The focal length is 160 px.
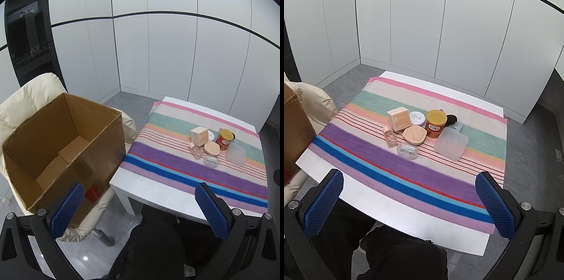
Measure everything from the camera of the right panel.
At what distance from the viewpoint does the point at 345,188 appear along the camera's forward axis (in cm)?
33.8

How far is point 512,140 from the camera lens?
3.735 ft

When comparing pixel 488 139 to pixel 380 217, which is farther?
pixel 488 139

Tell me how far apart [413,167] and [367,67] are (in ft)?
5.066

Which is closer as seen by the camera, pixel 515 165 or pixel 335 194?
pixel 335 194

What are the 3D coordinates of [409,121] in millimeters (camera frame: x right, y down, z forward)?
(-41, -52, 446)

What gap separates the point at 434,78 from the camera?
1361 millimetres

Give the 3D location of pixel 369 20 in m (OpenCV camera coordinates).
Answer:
(-0.496, -1.127, 1.118)

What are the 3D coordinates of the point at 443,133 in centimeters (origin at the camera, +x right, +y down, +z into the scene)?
(5.4, -1.6, 44.2)

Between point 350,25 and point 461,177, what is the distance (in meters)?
1.621

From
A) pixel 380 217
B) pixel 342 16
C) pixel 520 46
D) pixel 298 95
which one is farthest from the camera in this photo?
pixel 342 16

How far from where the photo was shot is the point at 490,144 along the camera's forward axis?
0.475 metres

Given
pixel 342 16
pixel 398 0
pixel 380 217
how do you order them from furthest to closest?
pixel 342 16
pixel 398 0
pixel 380 217

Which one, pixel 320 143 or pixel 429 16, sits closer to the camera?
pixel 320 143

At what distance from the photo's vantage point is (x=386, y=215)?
320 mm

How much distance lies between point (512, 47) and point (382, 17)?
43.66 inches

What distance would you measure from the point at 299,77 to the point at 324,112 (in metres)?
0.935

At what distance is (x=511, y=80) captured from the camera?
104.0 centimetres

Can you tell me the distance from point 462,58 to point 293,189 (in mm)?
1306

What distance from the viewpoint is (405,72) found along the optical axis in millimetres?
1432

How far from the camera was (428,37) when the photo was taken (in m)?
1.074

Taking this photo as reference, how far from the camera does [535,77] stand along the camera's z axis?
0.913 m

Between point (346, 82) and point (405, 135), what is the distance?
1249 mm
